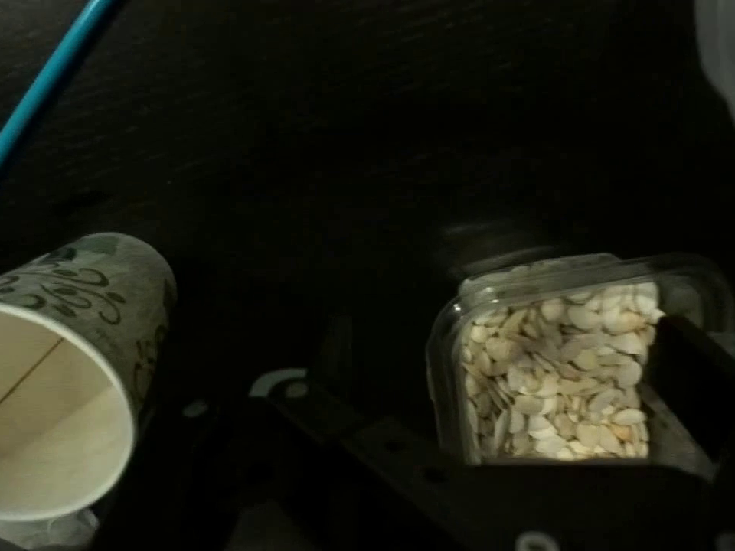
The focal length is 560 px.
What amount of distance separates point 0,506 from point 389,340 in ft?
0.629

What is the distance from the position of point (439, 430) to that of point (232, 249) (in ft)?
0.508

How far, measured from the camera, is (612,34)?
271mm

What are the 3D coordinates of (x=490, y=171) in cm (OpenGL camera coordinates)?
(6.5, 5.5, -29.3)

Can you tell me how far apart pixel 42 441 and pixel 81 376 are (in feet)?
0.134

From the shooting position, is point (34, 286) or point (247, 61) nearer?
point (34, 286)

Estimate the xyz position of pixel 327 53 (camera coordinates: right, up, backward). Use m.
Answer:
(-0.019, 0.106, -0.268)

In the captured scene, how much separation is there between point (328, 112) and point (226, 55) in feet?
0.174

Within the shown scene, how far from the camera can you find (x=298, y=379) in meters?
0.119

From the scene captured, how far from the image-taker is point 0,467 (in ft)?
0.722

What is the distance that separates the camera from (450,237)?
0.305m

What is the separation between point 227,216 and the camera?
11.62 inches

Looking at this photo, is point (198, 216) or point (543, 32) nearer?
point (543, 32)

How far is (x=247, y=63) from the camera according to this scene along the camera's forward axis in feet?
0.882

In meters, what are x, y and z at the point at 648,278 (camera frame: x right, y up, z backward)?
(0.149, -0.001, -0.291)

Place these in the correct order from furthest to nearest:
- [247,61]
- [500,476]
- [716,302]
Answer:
1. [716,302]
2. [247,61]
3. [500,476]

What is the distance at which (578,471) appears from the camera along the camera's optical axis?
93mm

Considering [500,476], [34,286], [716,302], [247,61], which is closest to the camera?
[500,476]

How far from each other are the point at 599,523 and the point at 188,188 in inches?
10.06

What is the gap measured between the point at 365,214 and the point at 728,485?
235mm

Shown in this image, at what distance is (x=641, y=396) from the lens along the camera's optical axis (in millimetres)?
298

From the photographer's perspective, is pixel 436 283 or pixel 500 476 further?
pixel 436 283

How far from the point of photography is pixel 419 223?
0.989 ft
